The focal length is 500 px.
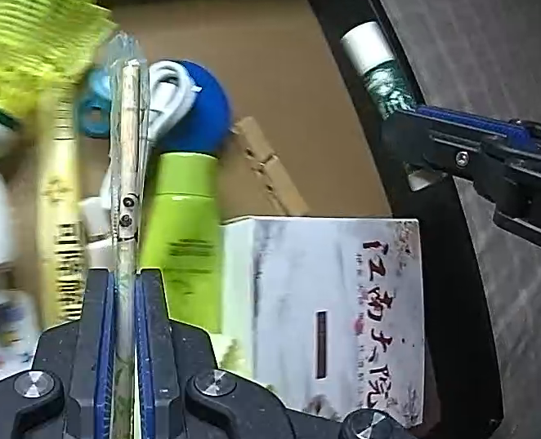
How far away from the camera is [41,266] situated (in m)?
0.209

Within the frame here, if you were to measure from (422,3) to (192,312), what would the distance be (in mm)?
359

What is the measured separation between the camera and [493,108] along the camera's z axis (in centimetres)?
46.5

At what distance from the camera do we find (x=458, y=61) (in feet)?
1.446

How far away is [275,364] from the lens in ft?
0.758

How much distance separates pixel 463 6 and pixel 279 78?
0.970ft

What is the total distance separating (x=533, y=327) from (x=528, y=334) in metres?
0.014

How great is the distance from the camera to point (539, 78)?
0.561 metres

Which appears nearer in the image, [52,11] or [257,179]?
[52,11]

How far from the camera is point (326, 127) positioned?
0.323m

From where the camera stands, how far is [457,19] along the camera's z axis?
45.9 centimetres

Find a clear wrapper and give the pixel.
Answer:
(128, 156)

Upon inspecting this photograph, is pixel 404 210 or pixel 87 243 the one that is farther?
pixel 404 210

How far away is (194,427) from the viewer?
0.075 metres

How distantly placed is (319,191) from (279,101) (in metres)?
0.060

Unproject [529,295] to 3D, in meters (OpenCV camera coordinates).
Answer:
(0.271, 0.084, 0.464)

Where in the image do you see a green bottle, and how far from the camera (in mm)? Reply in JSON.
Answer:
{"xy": [183, 228], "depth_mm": 220}

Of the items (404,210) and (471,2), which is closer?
(404,210)

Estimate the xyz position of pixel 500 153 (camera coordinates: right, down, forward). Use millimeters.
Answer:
(78, -18, 155)

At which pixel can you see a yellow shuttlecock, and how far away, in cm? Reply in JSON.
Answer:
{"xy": [29, 56], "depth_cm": 19.0}
